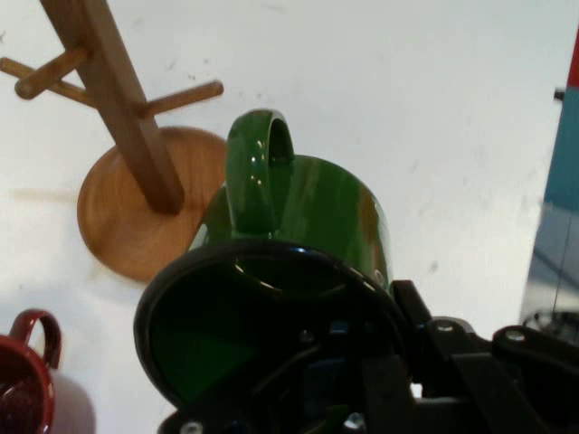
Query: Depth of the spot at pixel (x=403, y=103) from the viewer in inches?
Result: 20.6
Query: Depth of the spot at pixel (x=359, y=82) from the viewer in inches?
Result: 21.2
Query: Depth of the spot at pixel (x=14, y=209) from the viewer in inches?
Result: 19.1
